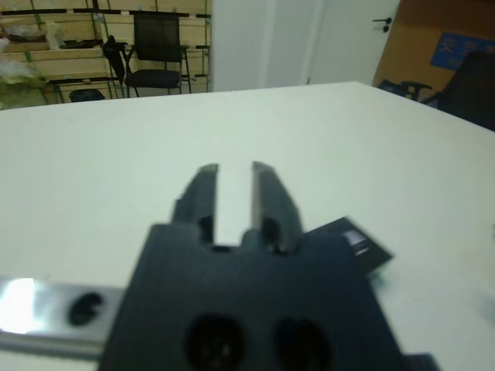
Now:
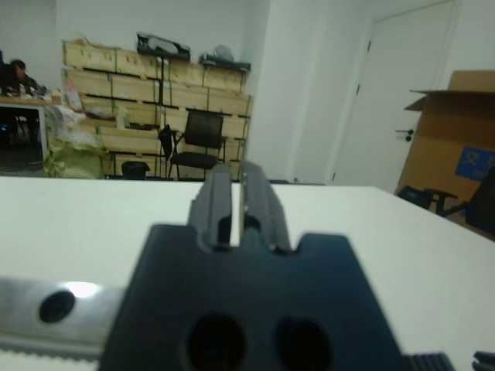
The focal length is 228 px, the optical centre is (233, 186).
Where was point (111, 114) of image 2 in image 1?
[39, 32]
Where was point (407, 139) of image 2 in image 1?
[385, 29]
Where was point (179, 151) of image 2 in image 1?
[133, 70]
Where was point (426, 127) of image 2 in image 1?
[405, 13]
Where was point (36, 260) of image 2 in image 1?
out of view
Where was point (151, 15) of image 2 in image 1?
out of view
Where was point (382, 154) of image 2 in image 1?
[358, 50]
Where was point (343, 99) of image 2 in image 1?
out of view
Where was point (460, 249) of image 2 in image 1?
[443, 132]
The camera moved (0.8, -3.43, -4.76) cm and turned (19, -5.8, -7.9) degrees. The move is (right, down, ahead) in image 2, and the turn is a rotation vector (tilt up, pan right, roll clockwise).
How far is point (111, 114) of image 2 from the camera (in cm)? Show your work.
Same point in image 1: (39, 32)
Lens distortion: too large to triangulate
Depth ≈ 269.0 cm
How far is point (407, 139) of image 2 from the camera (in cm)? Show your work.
Same point in image 1: (385, 29)
Lens distortion: small
Without the rotation = (385, 29) rotated by (-19, 5.8, 7.9) degrees = (410, 136)
Disparity in x = 410 − 407 = 3 px, too small to triangulate
Depth ≈ 221.1 cm
